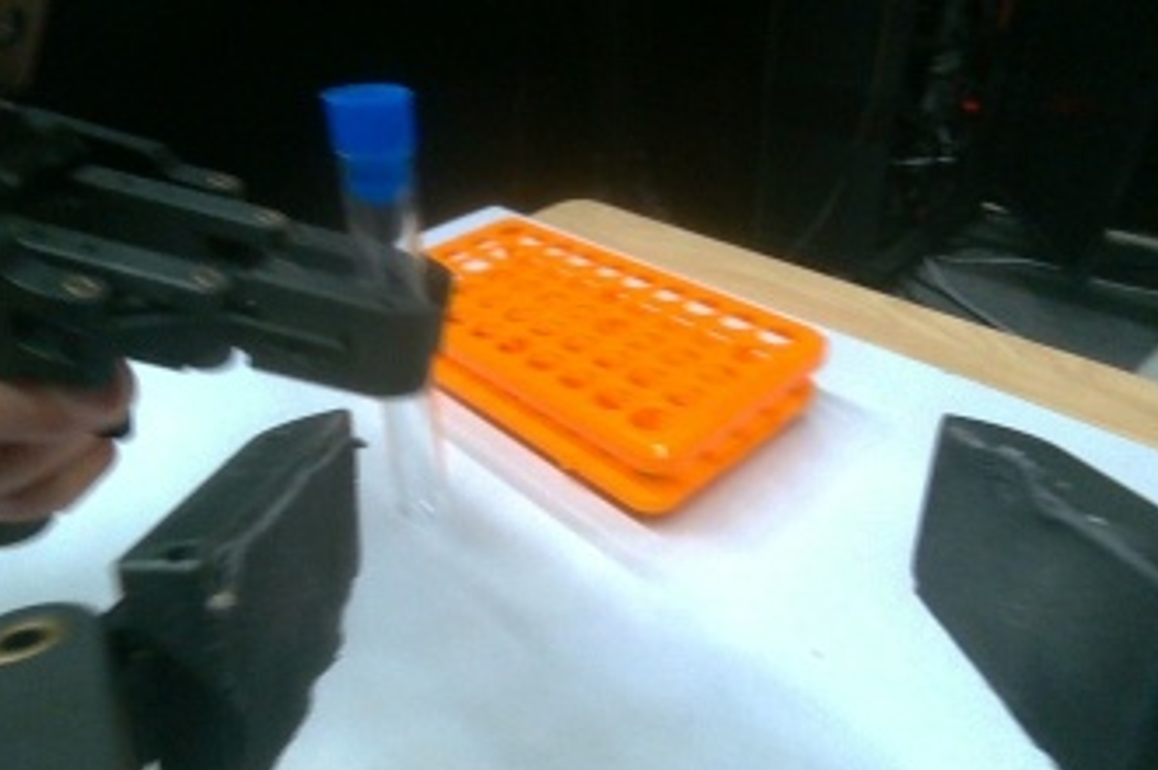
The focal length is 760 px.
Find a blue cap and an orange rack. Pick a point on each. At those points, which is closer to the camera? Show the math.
Blue cap: pixel (369, 110), depth ≈ 14.6 cm
Orange rack: pixel (641, 376), depth ≈ 34.8 cm
Comparison: 14.6 < 34.8
Closer to the camera: blue cap
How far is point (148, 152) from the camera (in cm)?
18.8
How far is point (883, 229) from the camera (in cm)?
168.1
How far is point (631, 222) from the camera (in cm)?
65.4
